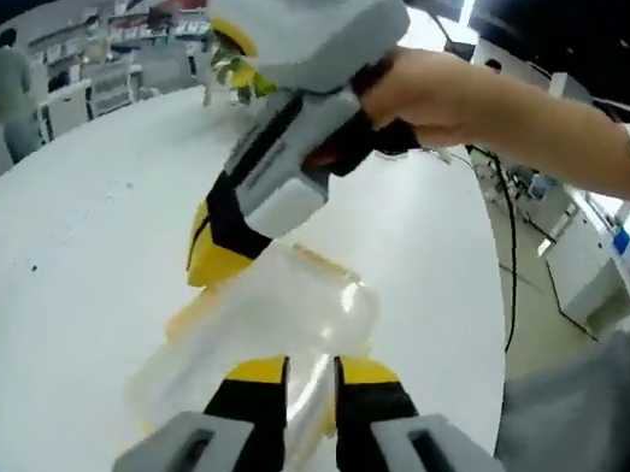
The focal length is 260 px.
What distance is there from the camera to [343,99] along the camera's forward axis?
0.080 meters

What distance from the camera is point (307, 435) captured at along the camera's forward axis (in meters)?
0.158

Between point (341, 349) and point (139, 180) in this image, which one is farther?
point (139, 180)

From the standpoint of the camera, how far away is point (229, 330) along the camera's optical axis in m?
0.215

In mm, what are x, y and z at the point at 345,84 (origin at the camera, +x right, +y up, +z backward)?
(11, 57, -83)

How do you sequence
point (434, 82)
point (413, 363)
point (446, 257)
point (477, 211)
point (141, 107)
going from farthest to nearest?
1. point (141, 107)
2. point (477, 211)
3. point (446, 257)
4. point (413, 363)
5. point (434, 82)

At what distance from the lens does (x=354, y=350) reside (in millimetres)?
223

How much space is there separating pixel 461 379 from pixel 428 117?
0.845ft

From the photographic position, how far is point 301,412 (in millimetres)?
172

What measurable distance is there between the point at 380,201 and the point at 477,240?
0.675 feet

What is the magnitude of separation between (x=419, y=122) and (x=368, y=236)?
10.03 inches

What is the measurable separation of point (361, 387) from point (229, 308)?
0.180m

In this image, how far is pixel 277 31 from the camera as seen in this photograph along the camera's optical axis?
0.211ft

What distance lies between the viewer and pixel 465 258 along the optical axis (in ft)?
1.176

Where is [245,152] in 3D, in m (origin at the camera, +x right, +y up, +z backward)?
(-0.039, 0.047, -0.132)

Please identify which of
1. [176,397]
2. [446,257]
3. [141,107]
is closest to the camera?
[176,397]

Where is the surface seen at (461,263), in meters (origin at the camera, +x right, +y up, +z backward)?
(0.229, -0.042, -0.348)

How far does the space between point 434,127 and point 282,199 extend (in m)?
0.090

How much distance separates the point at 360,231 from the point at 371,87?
278 mm

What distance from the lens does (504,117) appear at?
84mm

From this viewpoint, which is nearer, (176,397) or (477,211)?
(176,397)

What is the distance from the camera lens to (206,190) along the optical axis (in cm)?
36.1

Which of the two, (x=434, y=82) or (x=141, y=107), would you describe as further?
(x=141, y=107)
